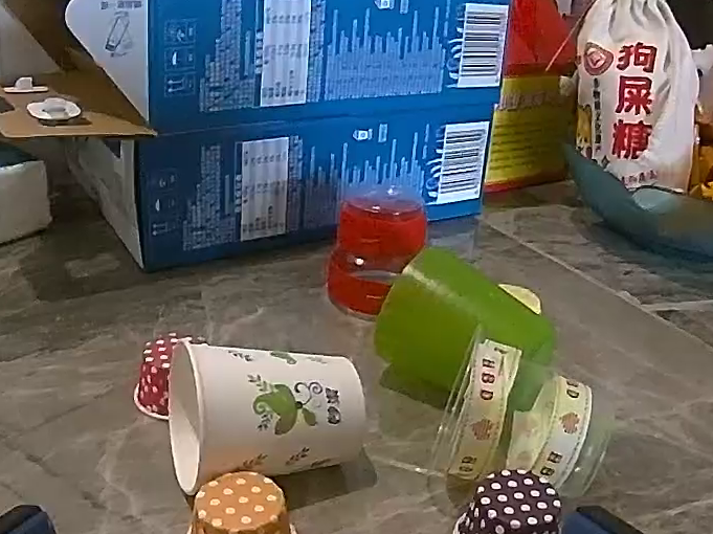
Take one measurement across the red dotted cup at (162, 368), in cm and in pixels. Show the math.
Actual size ≈ 4.6 cm
Edge pixels: (142, 411), (178, 335)
Size in the image = sqrt((178 - 142)^2 + (411 - 335)^2) = 84 px
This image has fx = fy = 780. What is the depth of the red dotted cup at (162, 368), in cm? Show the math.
Depth = focal length * actual size / size in the image = 780 * 4.6 / 84 = 42.7 cm
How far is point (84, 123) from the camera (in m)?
0.50
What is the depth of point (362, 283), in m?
0.50
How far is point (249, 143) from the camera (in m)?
0.54
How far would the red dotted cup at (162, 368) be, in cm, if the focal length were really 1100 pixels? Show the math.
Depth = focal length * actual size / size in the image = 1100 * 4.6 / 84 = 60.2 cm
